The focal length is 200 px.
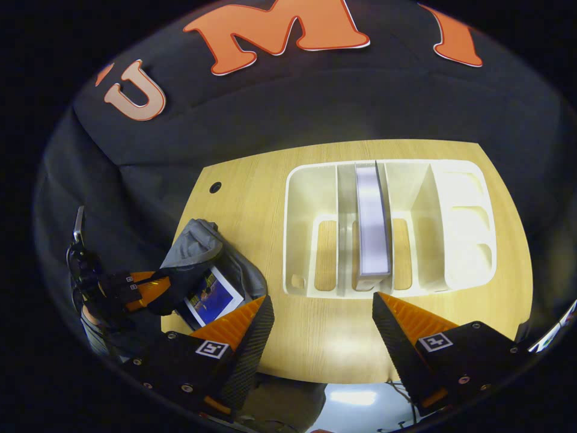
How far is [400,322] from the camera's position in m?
0.08

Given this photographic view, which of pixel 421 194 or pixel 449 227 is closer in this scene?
pixel 449 227

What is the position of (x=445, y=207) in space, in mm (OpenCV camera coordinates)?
(235, -17, 219)

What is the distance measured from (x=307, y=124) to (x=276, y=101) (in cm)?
12.9

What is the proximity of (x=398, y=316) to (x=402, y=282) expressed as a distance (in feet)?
0.95

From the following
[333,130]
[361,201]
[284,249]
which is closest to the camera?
[361,201]

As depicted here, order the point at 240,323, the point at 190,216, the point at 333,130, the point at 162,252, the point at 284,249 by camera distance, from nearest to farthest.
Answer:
the point at 240,323 → the point at 284,249 → the point at 333,130 → the point at 190,216 → the point at 162,252

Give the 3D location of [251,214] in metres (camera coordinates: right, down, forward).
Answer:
(-0.111, -0.005, 0.564)

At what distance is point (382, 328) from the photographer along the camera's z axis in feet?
0.34

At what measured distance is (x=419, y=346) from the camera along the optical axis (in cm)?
5.3

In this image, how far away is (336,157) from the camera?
562 mm

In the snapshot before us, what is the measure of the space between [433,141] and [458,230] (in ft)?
1.53

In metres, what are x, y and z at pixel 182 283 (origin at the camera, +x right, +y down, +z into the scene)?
(-0.261, 0.176, 0.384)

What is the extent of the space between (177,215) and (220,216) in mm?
478

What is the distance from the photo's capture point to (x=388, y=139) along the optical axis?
1.723ft

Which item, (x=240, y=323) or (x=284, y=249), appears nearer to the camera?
(x=240, y=323)

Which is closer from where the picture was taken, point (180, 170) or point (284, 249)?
point (284, 249)

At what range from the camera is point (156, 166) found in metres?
0.62

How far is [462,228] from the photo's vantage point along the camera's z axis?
199mm

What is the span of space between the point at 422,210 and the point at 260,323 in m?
0.36

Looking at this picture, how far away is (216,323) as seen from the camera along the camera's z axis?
0.325 feet

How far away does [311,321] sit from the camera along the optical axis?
0.34m

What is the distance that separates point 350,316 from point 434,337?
1.050 ft
